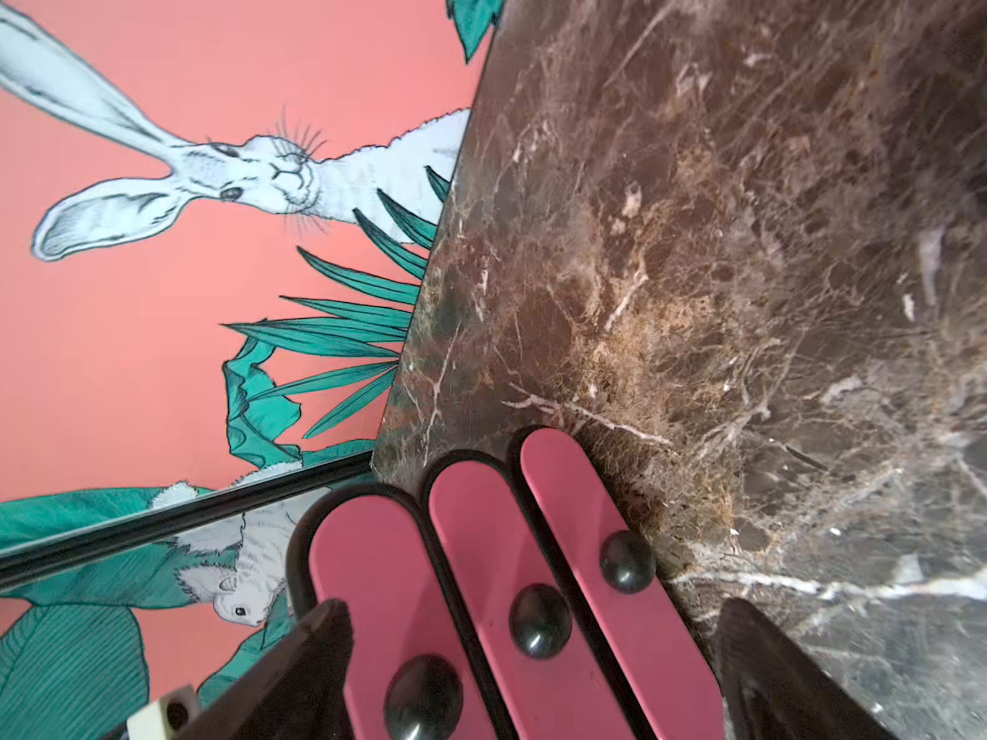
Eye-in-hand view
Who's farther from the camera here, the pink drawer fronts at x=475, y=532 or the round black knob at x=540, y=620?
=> That would be the pink drawer fronts.
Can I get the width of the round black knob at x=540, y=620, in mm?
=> roughly 29 mm
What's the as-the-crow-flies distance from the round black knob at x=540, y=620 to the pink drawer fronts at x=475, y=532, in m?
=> Approximately 0.055 m.
